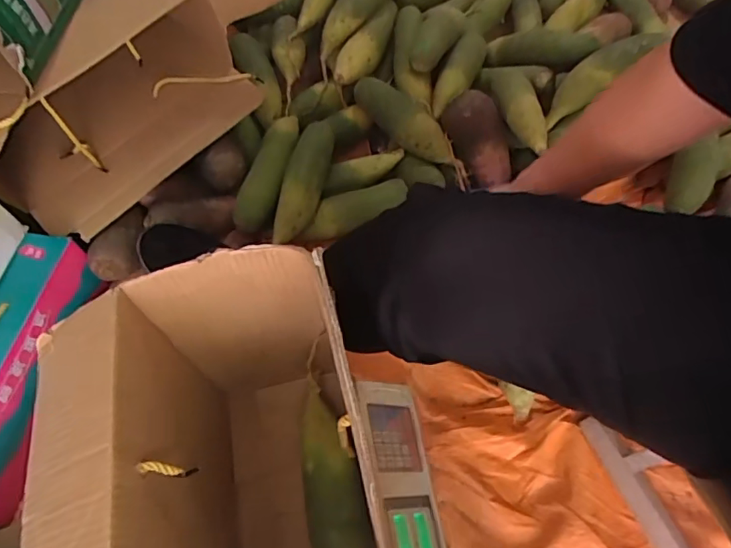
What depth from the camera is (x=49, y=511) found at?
1.026 ft

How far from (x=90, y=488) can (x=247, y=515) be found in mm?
260

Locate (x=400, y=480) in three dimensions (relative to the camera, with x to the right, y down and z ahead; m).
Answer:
(0.039, 0.232, 0.597)

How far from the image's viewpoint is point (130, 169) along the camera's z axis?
0.728 meters

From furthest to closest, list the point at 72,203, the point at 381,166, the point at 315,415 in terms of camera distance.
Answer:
the point at 381,166 > the point at 72,203 > the point at 315,415

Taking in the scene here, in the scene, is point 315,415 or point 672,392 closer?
point 672,392

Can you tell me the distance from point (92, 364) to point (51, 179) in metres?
0.498

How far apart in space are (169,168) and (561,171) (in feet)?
1.710

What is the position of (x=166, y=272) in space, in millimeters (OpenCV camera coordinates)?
(-139, -1, 366)

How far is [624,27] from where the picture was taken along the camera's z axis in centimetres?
90.2

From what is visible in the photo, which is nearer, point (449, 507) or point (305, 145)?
point (449, 507)

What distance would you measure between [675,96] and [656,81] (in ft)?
0.060

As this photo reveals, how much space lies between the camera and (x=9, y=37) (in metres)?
0.546

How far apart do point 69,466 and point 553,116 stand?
740mm

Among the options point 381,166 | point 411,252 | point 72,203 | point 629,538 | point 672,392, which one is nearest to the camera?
point 411,252

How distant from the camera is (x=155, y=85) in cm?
76.8

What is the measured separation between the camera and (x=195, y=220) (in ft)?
2.434

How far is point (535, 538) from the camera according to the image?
59.6 centimetres

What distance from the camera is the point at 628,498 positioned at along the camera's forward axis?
24.12 inches

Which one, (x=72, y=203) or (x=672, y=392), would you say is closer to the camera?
(x=672, y=392)

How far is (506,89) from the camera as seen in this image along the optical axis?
31.17 inches

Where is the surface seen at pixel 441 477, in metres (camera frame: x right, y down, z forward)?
(0.092, 0.247, 0.645)

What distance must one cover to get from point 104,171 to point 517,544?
27.74 inches
